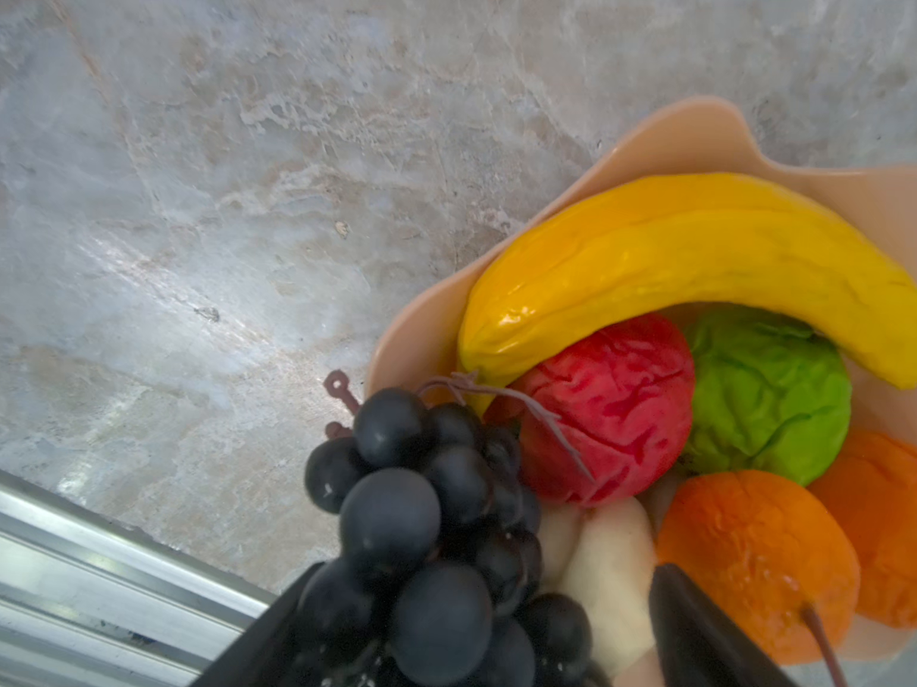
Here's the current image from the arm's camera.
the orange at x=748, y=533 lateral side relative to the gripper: right
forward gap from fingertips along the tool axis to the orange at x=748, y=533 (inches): 0.6
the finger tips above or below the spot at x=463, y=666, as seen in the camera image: above
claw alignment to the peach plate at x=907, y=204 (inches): right 5.3, up 2.8
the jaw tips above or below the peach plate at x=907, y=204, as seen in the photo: below
